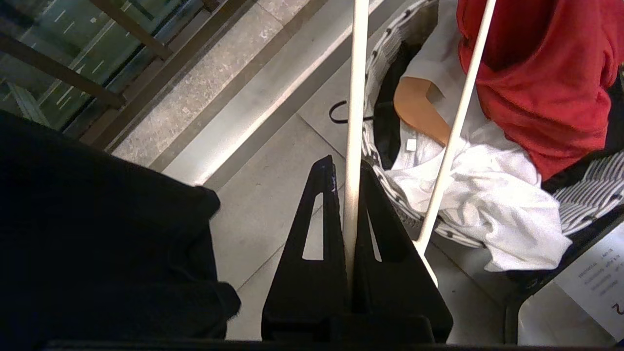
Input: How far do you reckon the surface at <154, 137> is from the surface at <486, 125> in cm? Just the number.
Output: 59.7
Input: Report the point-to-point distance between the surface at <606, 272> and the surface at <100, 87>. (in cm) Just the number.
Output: 84.5
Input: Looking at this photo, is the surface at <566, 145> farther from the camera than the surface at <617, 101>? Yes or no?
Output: No.
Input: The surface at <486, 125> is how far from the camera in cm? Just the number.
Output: 41.1
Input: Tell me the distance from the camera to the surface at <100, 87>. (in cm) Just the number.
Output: 56.1
